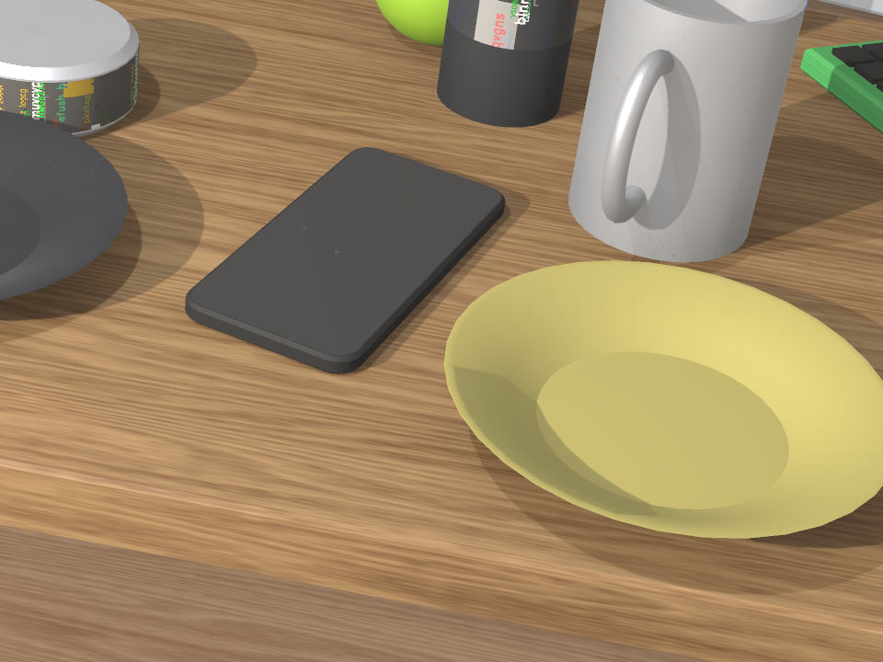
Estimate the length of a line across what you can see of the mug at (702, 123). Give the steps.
Actual span ≈ 7.9 cm
Edge pixels: (586, 102), (772, 137)
Span in the image = √((772 − 586)² + (137 − 102)²) = 189 px
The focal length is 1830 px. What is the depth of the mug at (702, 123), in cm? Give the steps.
Depth = focal length × actual span ÷ span in the image = 1830 × 7.9 ÷ 189 = 76.5 cm
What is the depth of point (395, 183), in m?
0.79
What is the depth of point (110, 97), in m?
0.80
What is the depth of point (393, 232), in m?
0.75
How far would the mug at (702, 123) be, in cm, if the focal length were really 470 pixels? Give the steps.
Depth = focal length × actual span ÷ span in the image = 470 × 7.9 ÷ 189 = 19.6 cm
